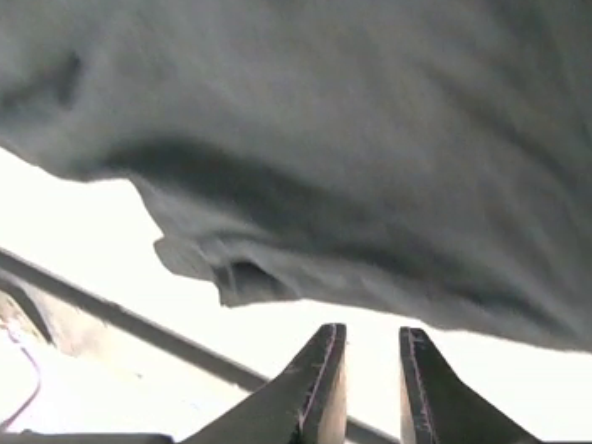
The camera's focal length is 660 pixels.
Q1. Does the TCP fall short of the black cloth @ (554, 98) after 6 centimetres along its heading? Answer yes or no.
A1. No.

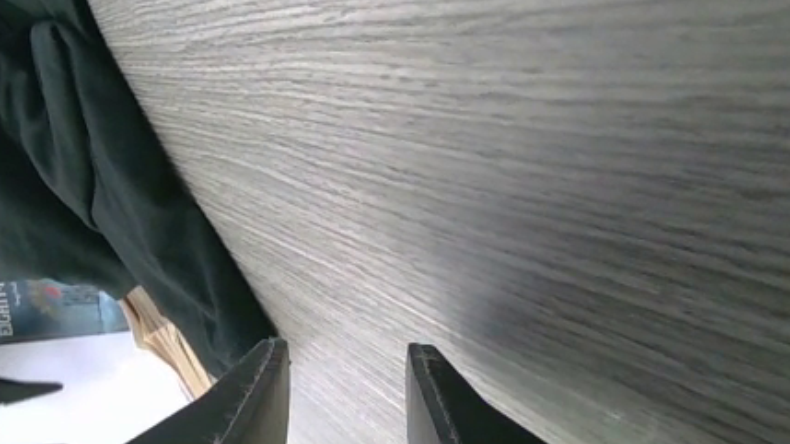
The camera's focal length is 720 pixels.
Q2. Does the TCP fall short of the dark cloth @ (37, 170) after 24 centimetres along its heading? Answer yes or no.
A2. No.

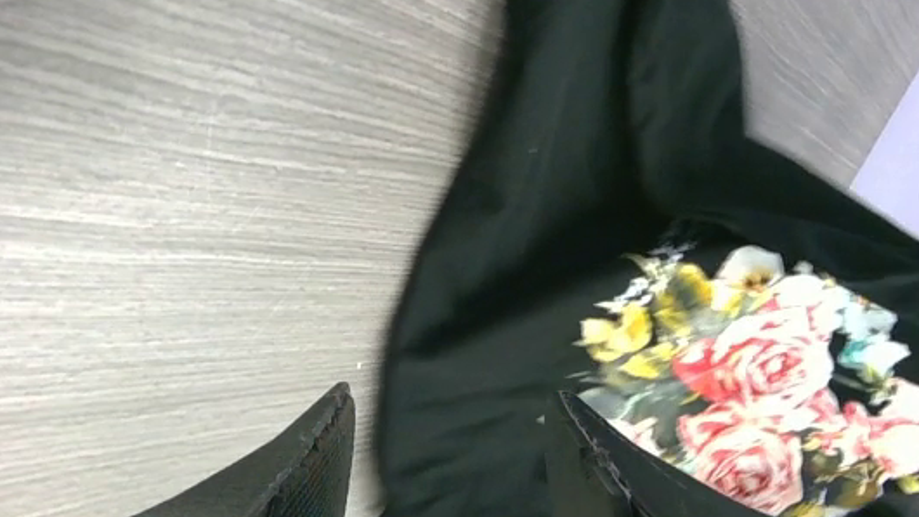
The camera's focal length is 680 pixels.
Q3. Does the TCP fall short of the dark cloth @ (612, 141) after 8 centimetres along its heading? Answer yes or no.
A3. Yes.

